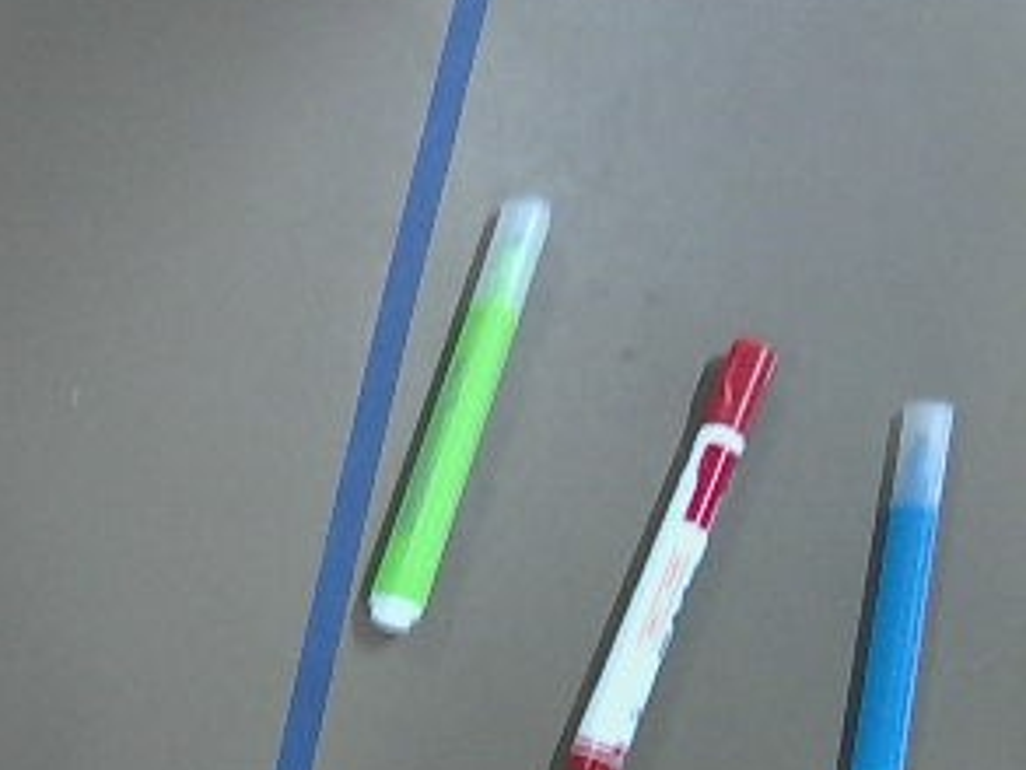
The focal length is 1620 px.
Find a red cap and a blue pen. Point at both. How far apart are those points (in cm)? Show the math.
Red cap: at (751, 362), depth ≈ 50.5 cm
Blue pen: at (922, 449), depth ≈ 52.6 cm
Offset across the image ≈ 6.5 cm
Depth offset = 52.6 - 50.5 = 2.1 cm
Total distance = √(offset across the image² + depth offset²) = √(6.5² + 2.1²) = 6.8 cm
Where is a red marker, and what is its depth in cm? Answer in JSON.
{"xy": [642, 635], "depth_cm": 47.8}
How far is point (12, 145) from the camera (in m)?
0.44
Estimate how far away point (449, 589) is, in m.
0.47
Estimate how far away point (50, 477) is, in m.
0.43
